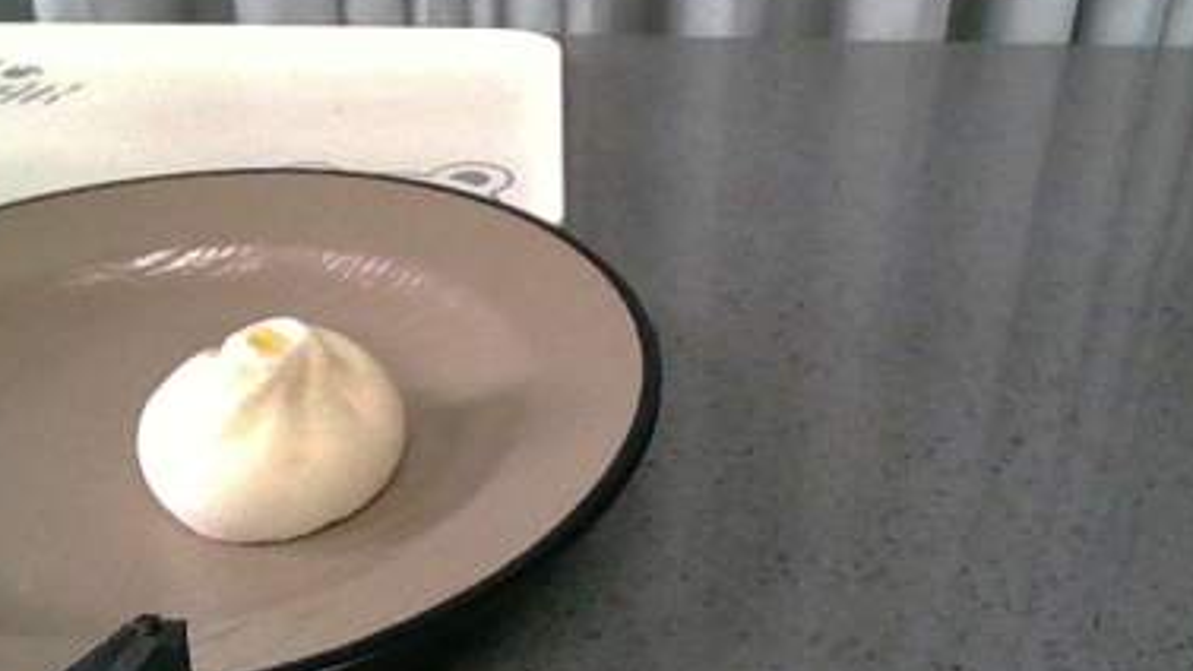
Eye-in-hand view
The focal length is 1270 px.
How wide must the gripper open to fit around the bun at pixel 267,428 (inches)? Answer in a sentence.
A gripper closing on the bun at pixel 267,428 needs an opening of about 2.3 in.
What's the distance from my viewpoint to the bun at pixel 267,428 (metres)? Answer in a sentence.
The camera is separated from the bun at pixel 267,428 by 0.262 m.
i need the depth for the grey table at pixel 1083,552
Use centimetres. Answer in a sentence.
Seen from the camera, the grey table at pixel 1083,552 lies at a depth of 31.7 cm.
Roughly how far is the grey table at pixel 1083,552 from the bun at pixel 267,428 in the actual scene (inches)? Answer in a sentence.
The actual distance between the grey table at pixel 1083,552 and the bun at pixel 267,428 is close to 8.0 in.
